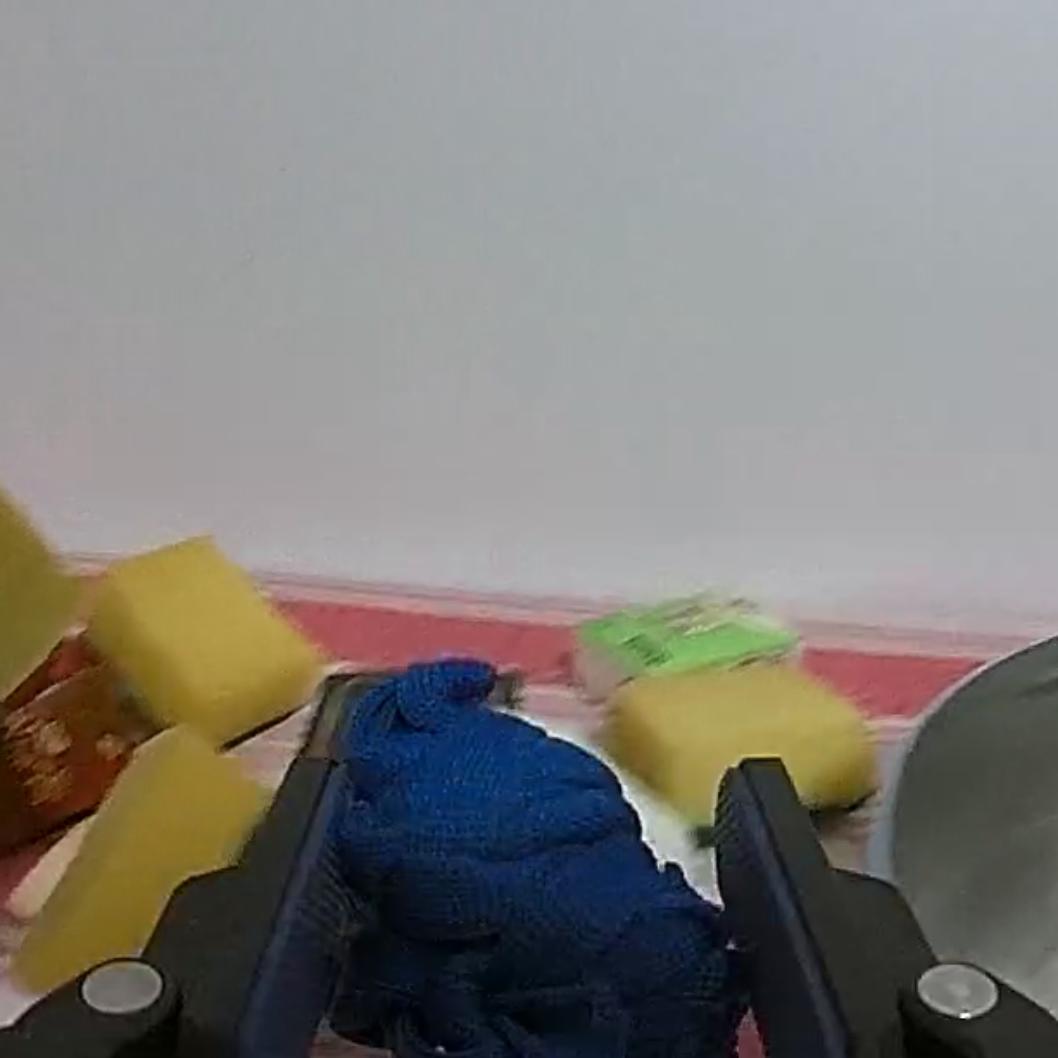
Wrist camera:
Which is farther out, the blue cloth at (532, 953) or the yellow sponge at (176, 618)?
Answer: Probably the yellow sponge.
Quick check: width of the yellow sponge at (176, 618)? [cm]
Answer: Roughly 6.9 centimeters.
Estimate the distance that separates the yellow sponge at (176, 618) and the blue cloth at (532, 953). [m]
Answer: Straight line: 0.230 meters.
